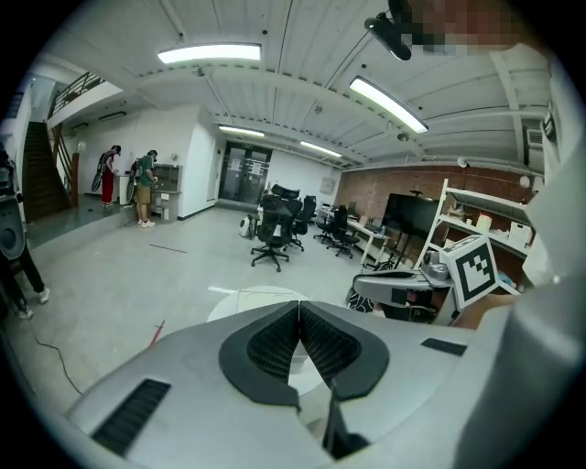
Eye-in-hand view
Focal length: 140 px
Q1. I'm trying to figure out if pixel (x=360, y=153) or pixel (x=236, y=251) is closer to the camera. Which?
A1. Pixel (x=236, y=251).

Q2. How far does the camera sit from pixel (x=312, y=186) (m)?
A2. 5.06 m.

Q3. How much deeper does pixel (x=354, y=190) sit in the image than pixel (x=177, y=150) (m)?
A3. 2.26 m.

Q4. How far back from the lens is pixel (x=208, y=236) (m)?
A4. 2.36 m.

Q5. Say the depth of pixel (x=366, y=183). (in m)
A5. 3.90 m.

Q6. Pixel (x=354, y=190) is how far from pixel (x=236, y=251) (m)?
A6. 4.15 m.

